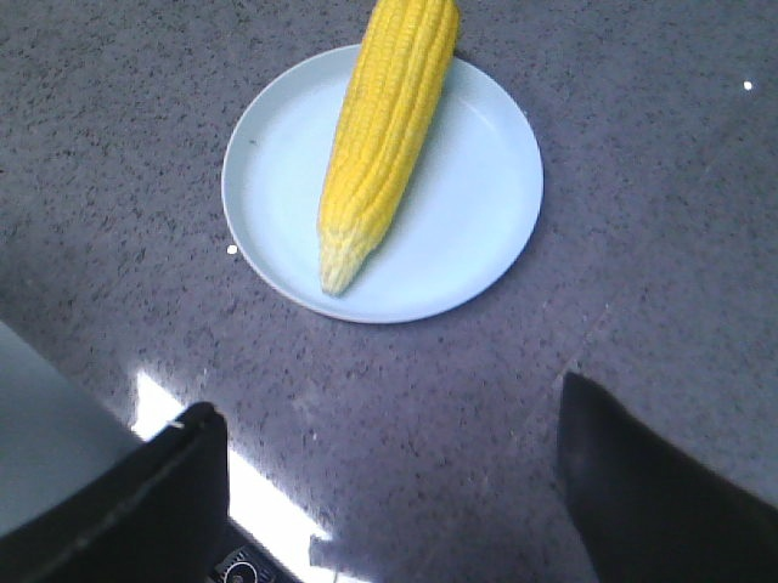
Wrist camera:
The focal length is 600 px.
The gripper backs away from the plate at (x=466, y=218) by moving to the left.
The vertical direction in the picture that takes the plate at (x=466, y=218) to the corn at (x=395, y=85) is up.
